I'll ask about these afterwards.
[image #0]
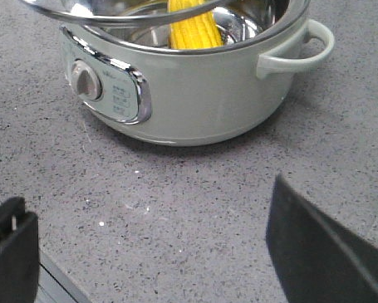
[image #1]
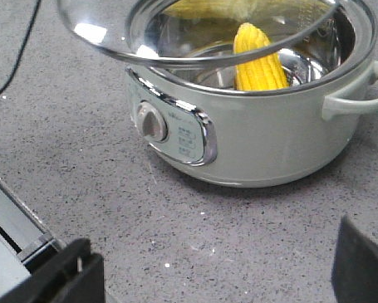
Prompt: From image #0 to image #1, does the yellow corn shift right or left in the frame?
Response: Right

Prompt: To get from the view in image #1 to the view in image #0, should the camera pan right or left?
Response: Right

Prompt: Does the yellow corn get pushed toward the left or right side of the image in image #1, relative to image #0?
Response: Right

